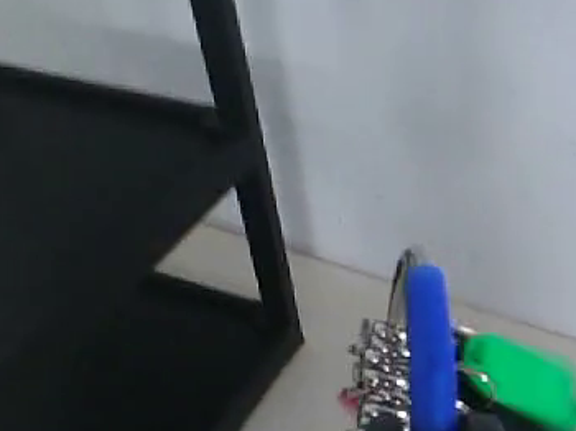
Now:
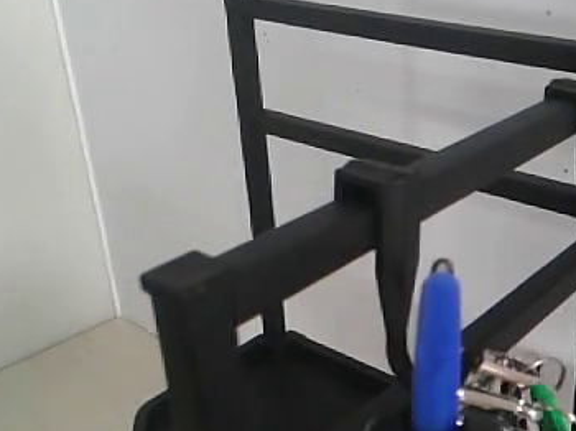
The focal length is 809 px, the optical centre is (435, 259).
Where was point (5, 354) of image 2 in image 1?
out of view
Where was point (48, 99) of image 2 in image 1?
out of view
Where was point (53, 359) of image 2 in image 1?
out of view
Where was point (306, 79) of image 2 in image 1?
out of view
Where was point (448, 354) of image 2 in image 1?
moved
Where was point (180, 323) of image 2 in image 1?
out of view
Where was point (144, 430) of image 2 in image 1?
out of view
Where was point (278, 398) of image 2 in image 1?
out of view
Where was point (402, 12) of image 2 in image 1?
out of view
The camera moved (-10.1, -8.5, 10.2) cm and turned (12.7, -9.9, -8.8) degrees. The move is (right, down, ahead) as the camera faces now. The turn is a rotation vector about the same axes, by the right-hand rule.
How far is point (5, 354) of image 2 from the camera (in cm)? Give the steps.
Same point in image 1: out of view, so can't triangulate
Depth ≈ 78.0 cm
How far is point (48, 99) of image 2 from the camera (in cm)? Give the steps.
Same point in image 1: out of view, so can't triangulate
Depth ≈ 75.3 cm
